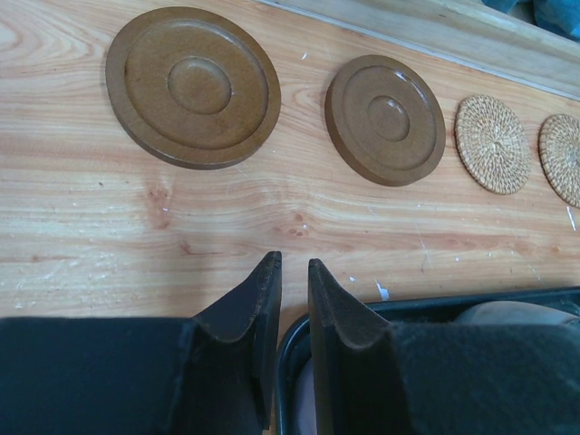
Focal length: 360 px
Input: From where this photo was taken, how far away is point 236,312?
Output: 86 millimetres.
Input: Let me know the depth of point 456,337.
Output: 34 millimetres, roughly.
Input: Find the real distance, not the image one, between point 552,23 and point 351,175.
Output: Roughly 306 millimetres in a straight line.
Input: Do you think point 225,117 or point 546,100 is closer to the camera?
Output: It's point 225,117.
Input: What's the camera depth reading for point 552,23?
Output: That's 370 millimetres.
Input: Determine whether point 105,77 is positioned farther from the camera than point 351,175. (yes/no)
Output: no
